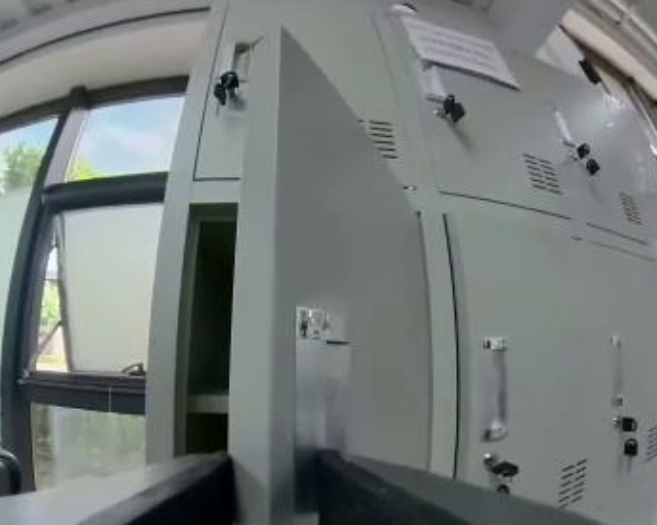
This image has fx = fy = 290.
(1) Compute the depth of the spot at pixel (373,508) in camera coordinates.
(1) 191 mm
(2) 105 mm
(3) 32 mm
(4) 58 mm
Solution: 4
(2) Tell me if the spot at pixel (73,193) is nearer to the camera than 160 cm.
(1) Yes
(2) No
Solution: 1
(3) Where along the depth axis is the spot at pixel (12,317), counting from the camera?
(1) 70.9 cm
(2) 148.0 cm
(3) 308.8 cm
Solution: 1
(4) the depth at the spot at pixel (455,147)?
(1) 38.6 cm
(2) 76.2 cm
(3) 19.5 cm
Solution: 1
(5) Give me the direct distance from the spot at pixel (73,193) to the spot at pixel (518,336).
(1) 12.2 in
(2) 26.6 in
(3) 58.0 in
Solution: 3
